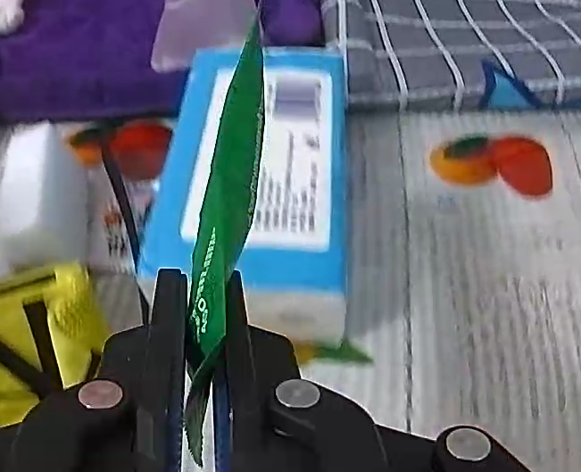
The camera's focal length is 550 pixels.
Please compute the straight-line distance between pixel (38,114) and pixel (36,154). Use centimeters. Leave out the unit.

10

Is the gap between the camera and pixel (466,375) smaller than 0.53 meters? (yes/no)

yes

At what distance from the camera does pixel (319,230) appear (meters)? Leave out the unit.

0.24

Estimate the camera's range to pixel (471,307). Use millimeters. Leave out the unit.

278

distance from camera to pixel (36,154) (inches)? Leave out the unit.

11

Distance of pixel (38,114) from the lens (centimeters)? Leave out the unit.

35

